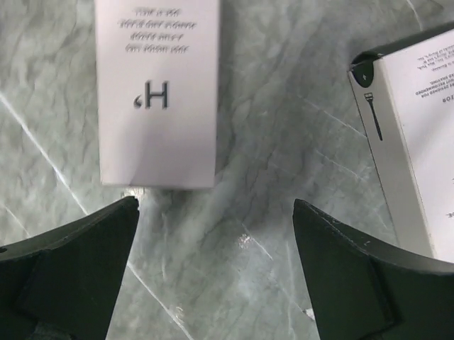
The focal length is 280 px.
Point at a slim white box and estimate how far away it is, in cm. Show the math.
Position in the image: (158, 54)
Edge pixels: (98, 94), (216, 94)
Span in pixels = 216 - 98 = 118 px
Real span ≈ 5.6 cm
Distance from the camera = focal length × real span / span in pixels = 280 × 5.6 / 118 = 13.3 cm
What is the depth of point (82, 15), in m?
0.154
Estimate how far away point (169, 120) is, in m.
0.132
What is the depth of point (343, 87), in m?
0.164
